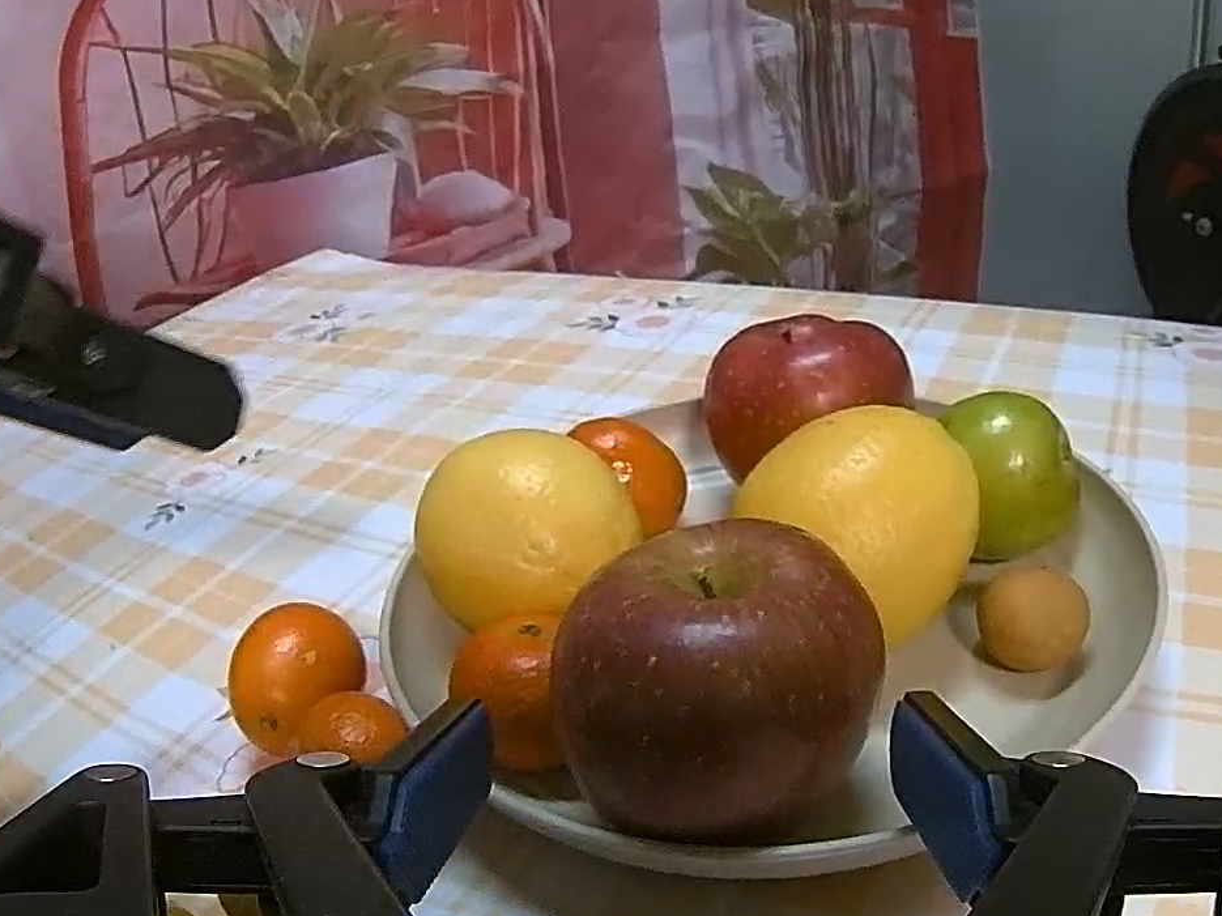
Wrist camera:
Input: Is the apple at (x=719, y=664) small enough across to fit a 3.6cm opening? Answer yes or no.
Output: no
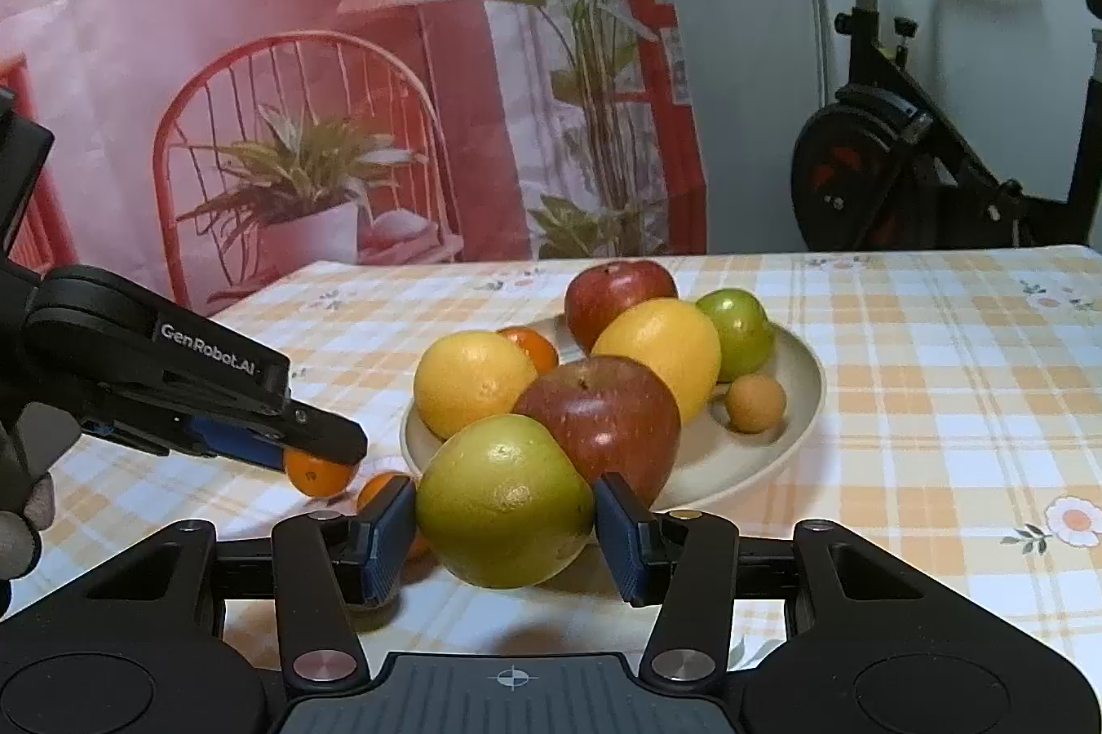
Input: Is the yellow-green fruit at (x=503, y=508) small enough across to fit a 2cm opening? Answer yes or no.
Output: no
